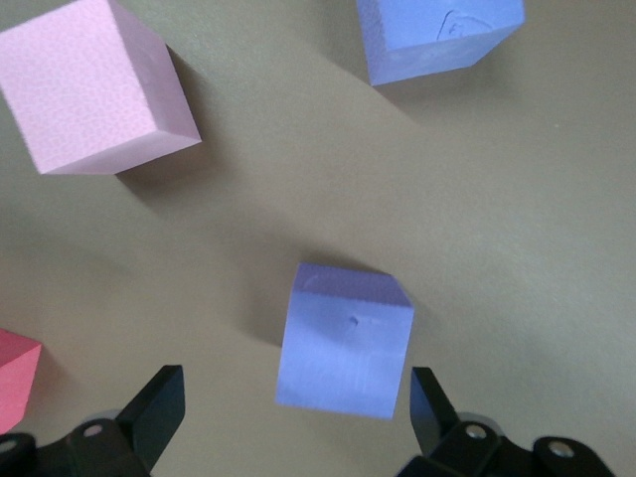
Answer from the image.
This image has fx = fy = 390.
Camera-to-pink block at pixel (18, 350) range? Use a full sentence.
The distance from the camera to the pink block at pixel (18, 350) is 9.5 inches.
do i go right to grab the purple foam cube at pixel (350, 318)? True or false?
true
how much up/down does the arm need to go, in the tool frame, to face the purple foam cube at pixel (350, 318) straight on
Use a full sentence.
Relative to where the jaws point in the wrist view, the purple foam cube at pixel (350, 318) is 1.0 inches up.
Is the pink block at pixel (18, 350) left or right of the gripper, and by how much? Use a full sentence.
The lateral shift required before the jaws line up with the pink block at pixel (18, 350) is 7.1 inches to the left.
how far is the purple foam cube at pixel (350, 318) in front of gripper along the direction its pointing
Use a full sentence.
The along-axis distance from the fingertips to the purple foam cube at pixel (350, 318) works out to 0.8 inches.
